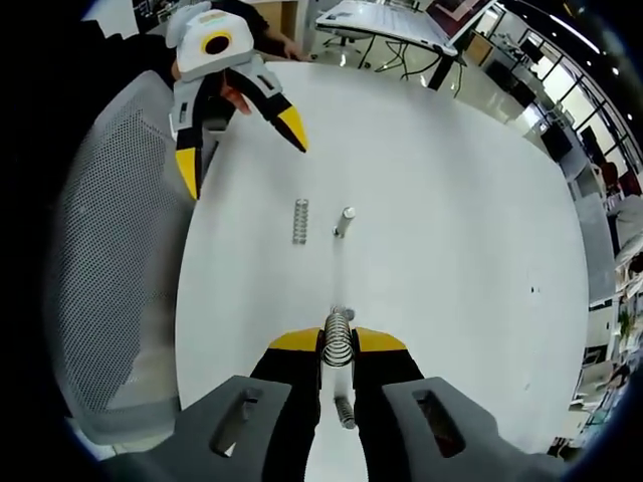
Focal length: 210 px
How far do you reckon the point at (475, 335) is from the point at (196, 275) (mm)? about 379 mm
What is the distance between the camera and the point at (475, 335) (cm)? about 22.9 cm
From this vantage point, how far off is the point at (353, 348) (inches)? about 3.7 in
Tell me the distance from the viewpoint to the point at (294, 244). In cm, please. about 24.0 cm
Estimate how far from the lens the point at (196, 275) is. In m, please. about 0.214 m
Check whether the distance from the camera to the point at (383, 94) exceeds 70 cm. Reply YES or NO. NO
